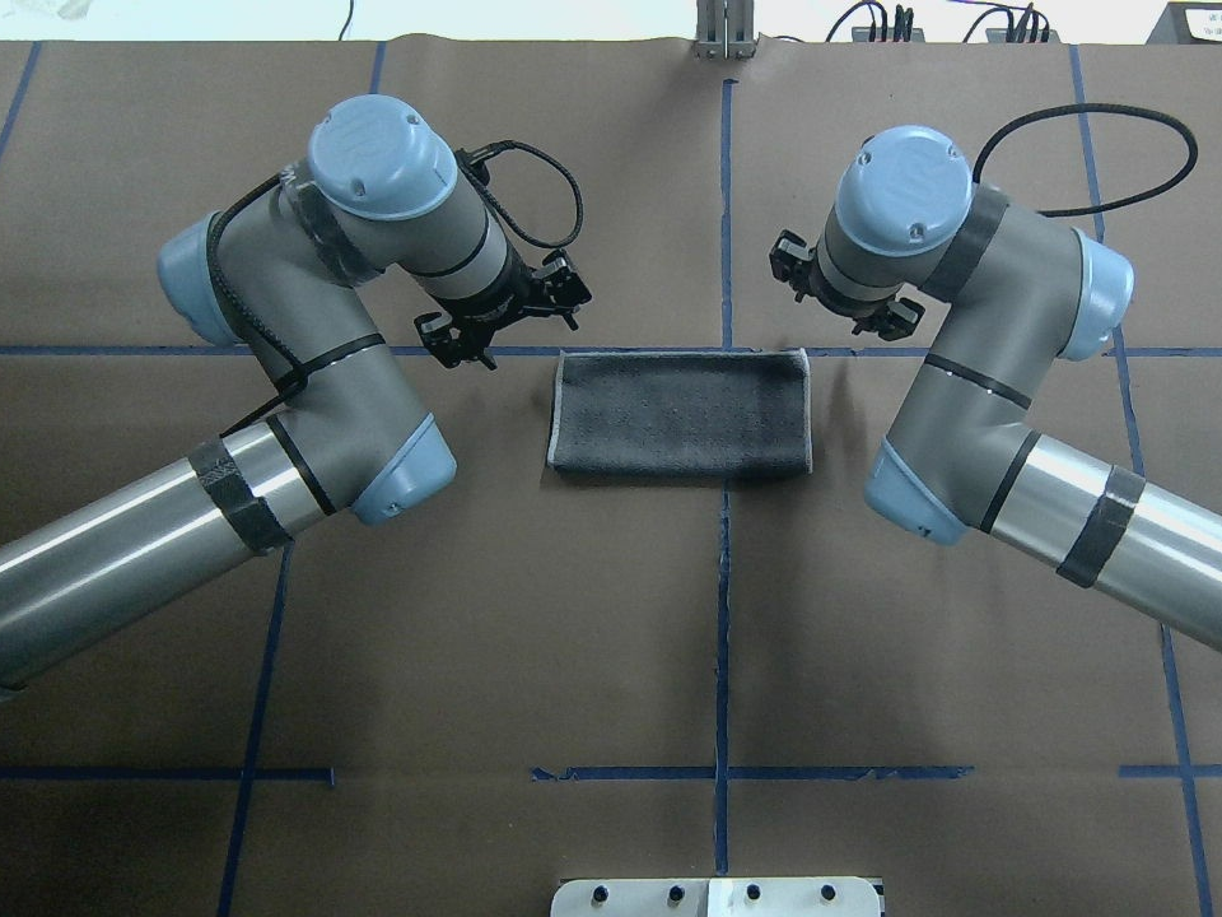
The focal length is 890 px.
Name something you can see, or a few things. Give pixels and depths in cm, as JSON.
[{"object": "aluminium frame post", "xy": [724, 28], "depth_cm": 99.1}]
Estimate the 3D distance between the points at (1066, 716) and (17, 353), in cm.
106.6
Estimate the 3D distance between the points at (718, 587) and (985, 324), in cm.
36.9
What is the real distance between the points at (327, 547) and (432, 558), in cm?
9.8
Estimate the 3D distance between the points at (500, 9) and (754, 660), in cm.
94.7
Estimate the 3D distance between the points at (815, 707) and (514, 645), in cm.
27.1
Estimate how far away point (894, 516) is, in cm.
57.5
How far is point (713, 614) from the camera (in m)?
0.803
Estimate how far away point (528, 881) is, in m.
0.724
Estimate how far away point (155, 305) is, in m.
0.905
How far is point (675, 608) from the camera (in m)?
0.804
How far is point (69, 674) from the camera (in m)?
0.776
